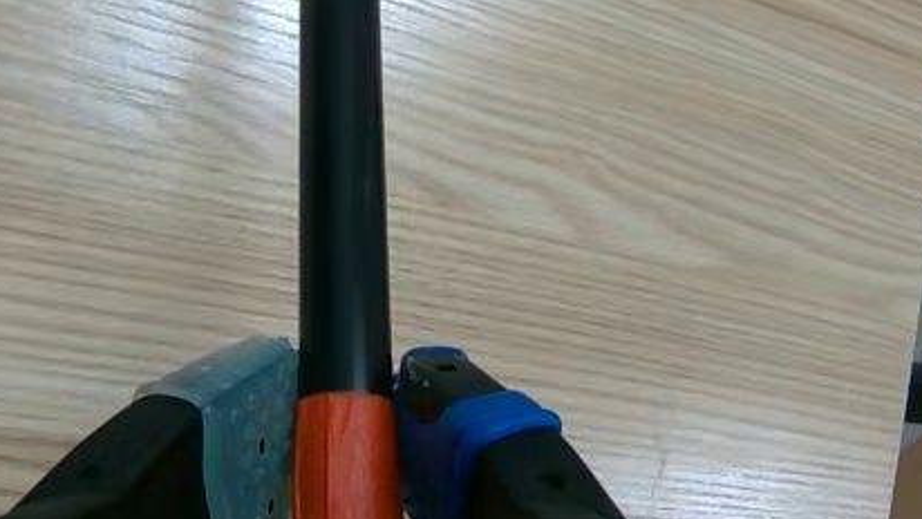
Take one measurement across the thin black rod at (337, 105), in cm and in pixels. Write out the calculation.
True size ≈ 1.1 cm
Opposite edges: (300, 105), (381, 105)
Size in the image = 381 - 300 = 81 px
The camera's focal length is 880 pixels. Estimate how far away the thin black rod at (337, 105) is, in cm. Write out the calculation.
Depth = focal length × true size / size in the image = 880 × 1.1 / 81 = 12.0 cm
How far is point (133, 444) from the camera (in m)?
0.087
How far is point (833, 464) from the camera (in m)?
0.305
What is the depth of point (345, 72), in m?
0.122
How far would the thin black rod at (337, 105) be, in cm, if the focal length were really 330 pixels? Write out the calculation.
Depth = focal length × true size / size in the image = 330 × 1.1 / 81 = 4.5 cm
